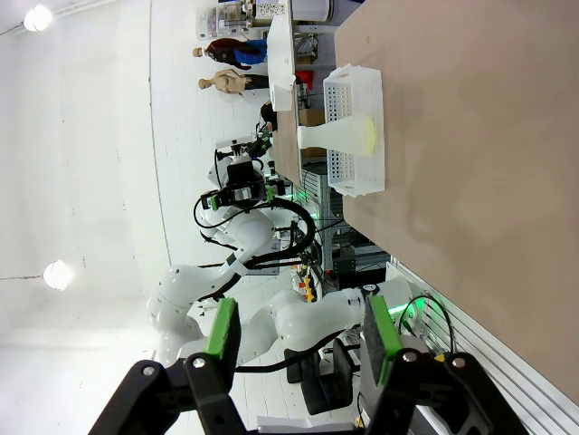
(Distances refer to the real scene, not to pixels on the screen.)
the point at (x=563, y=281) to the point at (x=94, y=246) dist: 5.4 m
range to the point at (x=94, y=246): 4.5 m
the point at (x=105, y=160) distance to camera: 4.3 m
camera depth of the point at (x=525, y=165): 0.3 m
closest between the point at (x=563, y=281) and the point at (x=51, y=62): the point at (x=563, y=281)
